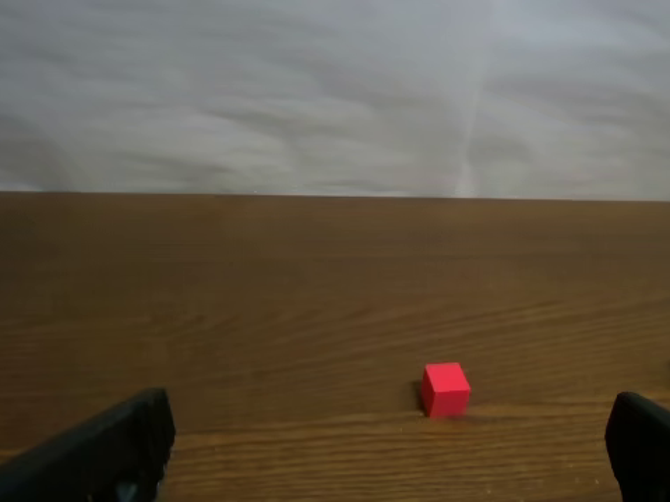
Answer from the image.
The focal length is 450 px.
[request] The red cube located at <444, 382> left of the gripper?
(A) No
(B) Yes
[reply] A
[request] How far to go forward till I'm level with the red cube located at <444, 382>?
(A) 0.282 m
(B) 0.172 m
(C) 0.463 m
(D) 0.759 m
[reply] B
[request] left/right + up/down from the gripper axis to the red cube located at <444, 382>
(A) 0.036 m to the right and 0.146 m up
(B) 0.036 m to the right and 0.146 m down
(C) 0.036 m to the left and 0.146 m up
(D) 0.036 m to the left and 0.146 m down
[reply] B
